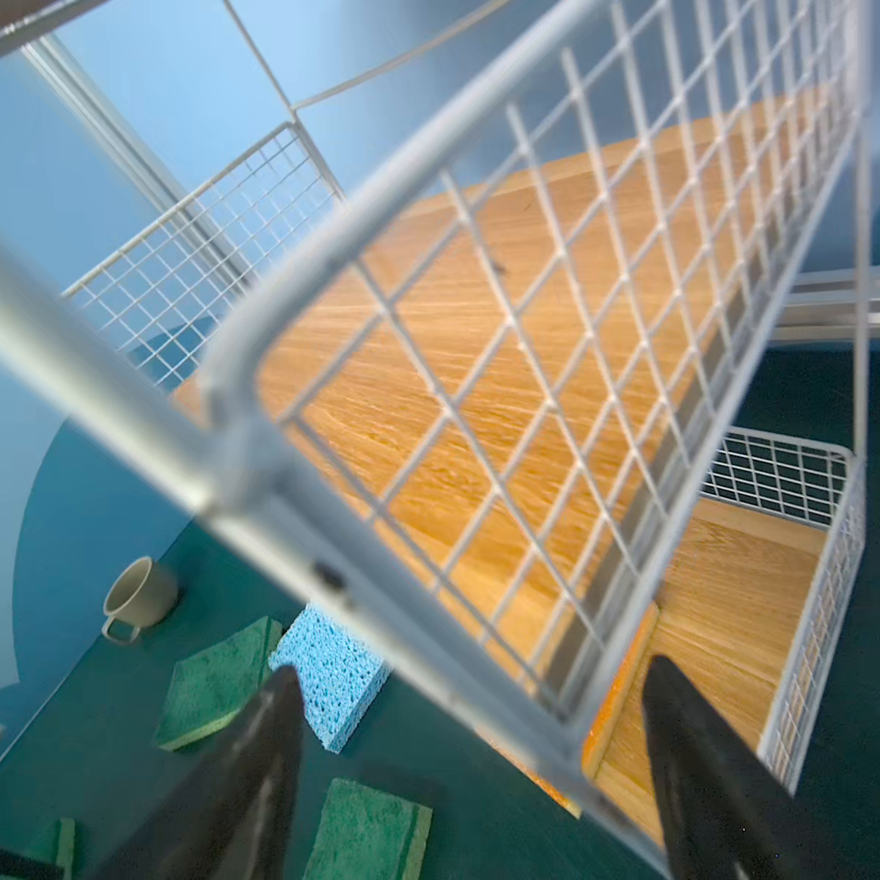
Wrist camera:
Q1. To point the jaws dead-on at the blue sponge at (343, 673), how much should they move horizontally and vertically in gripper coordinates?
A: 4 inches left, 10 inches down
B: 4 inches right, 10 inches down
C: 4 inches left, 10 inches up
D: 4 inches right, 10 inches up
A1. A: 4 inches left, 10 inches down

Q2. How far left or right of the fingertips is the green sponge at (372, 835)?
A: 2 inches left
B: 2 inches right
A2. A: 2 inches left

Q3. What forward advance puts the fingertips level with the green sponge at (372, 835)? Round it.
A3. 4 inches

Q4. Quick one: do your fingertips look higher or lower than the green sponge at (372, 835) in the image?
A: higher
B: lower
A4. A: higher

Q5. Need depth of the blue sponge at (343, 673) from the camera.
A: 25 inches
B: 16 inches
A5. B: 16 inches

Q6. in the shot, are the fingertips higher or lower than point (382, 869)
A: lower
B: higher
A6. B: higher

